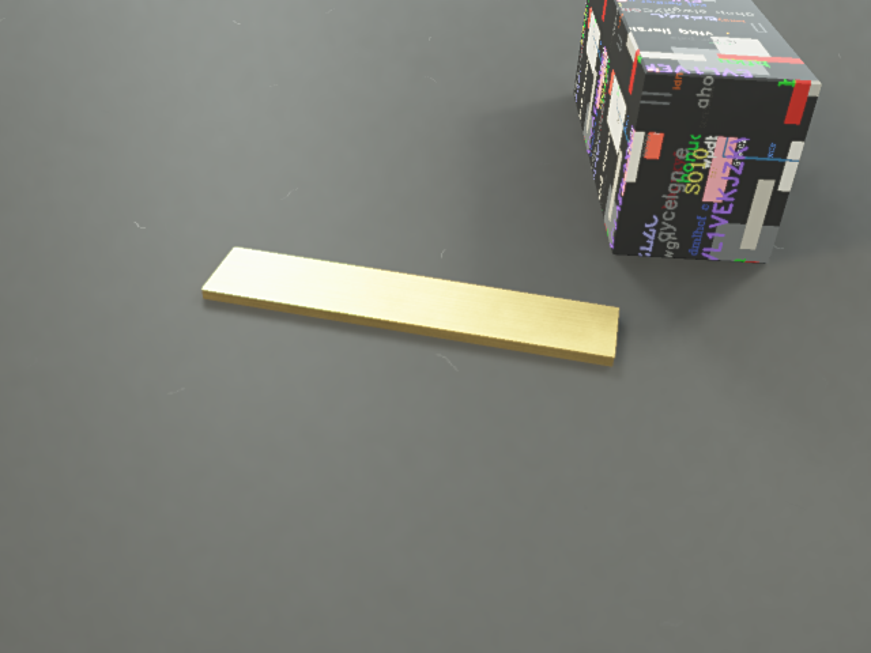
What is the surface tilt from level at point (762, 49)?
0°
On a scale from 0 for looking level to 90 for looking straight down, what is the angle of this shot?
35°
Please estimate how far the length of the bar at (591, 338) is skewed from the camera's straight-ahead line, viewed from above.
80°
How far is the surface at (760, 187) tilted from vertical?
0°
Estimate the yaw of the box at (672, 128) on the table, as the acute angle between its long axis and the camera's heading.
0°
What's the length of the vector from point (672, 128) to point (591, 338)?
3.1 inches
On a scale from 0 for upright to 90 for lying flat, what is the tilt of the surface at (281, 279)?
90°
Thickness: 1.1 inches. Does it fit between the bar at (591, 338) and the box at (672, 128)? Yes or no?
yes
